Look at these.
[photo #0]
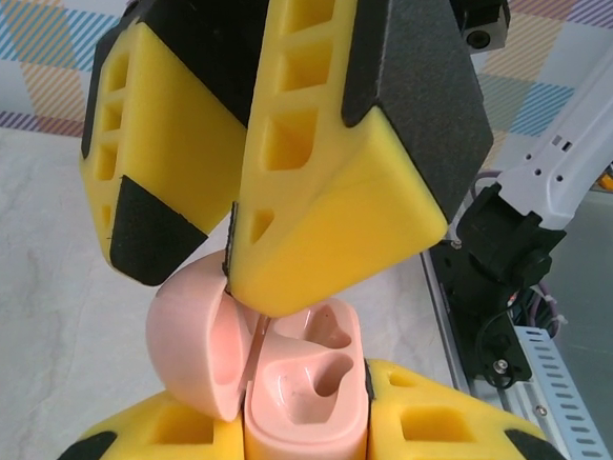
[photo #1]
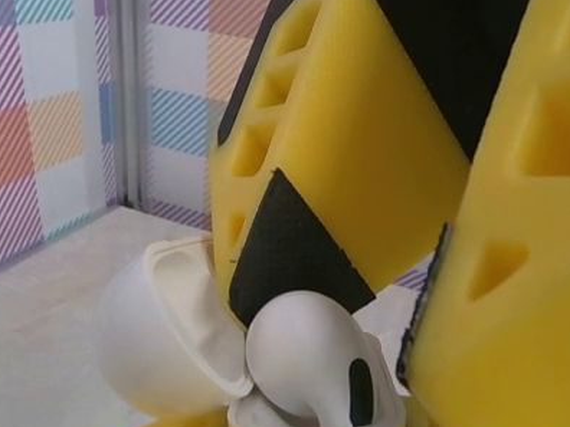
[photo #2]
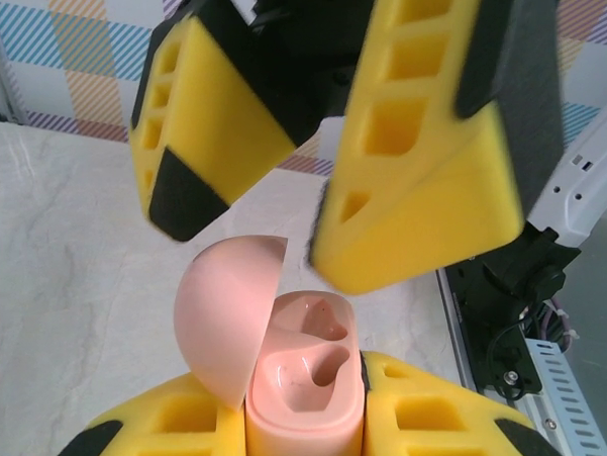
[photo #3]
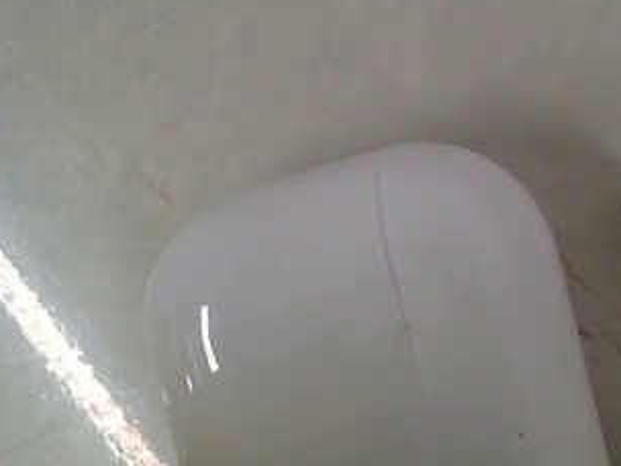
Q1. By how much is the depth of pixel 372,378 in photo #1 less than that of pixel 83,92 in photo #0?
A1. 0.591 m

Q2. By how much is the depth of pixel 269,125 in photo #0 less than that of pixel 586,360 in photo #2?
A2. 0.379 m

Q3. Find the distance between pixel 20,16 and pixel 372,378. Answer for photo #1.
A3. Around 0.693 m

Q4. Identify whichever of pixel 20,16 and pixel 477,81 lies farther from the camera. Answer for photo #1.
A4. Pixel 20,16

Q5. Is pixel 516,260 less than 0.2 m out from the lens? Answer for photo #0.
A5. Nope

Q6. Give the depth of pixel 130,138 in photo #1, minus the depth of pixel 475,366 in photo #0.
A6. 0.419 m

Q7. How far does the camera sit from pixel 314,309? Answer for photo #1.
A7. Around 0.068 m

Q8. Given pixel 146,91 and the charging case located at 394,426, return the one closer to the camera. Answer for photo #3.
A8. The charging case located at 394,426

